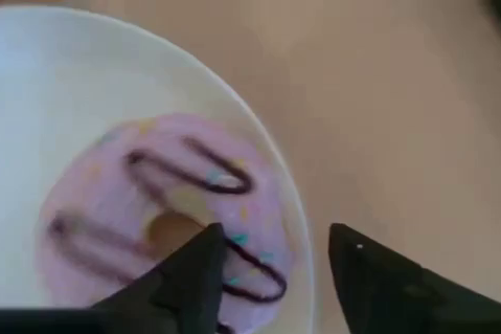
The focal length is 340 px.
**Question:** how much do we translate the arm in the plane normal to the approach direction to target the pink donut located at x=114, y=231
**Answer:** Go 5.2cm left and 0.1cm up.

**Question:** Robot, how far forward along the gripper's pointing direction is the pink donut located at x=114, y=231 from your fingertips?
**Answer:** I'd say 0.6cm.

